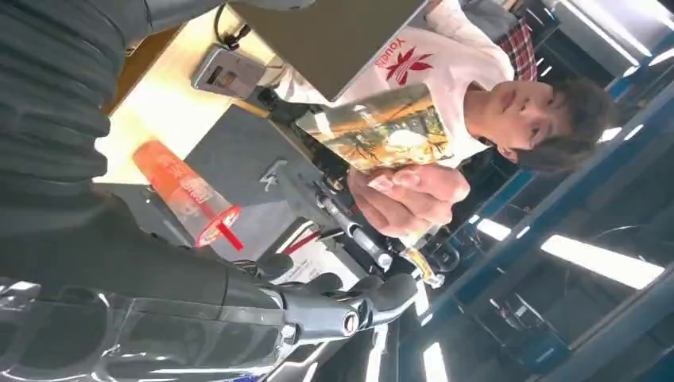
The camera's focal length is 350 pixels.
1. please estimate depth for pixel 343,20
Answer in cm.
35.5 cm
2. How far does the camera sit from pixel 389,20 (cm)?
33.0 cm
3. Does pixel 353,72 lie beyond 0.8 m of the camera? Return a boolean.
False
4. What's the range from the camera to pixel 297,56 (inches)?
14.7 in
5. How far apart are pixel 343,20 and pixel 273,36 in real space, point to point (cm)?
9.1 cm
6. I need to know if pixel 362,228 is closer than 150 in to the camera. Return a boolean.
True
